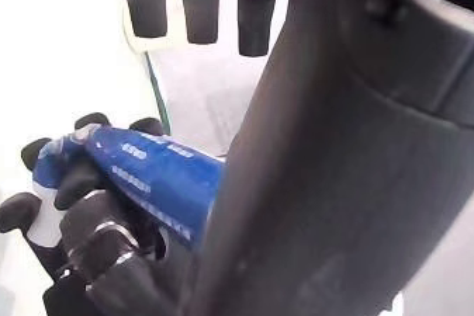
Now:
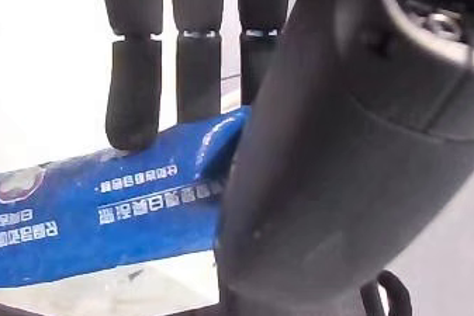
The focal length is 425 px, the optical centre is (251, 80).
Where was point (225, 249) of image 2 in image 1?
on the gripper
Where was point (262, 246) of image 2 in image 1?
on the gripper
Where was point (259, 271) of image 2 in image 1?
on the gripper
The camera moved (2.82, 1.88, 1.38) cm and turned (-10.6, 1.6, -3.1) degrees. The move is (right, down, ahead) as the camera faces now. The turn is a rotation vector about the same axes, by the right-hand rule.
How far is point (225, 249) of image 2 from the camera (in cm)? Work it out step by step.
Same point in image 1: it moves with the camera, so can't triangulate
Estimated depth ≈ 7.3 cm
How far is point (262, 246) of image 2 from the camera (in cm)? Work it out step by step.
Same point in image 1: it moves with the camera, so can't triangulate
Estimated depth ≈ 7.8 cm
